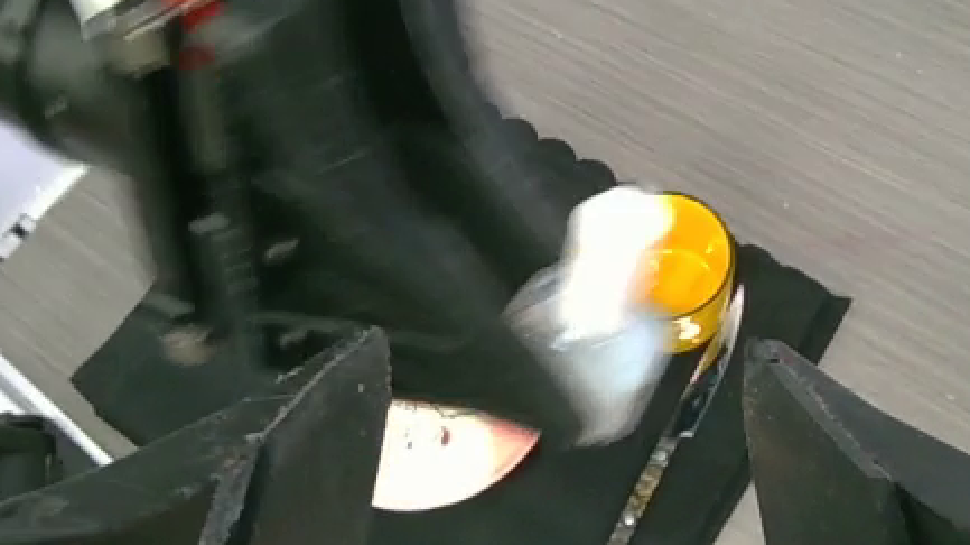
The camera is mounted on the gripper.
**If a left-to-right scan line sweeps across the photo, does it pass the gripper after or before the yellow cup?**
before

**In a depth map coloured red for near and blue for far, would the small bottle seen at (581, 315) be bluer than the yellow cup?**
no

**To set a cup down right next to the yellow cup, which side of the image should it go on, left or right?**
right

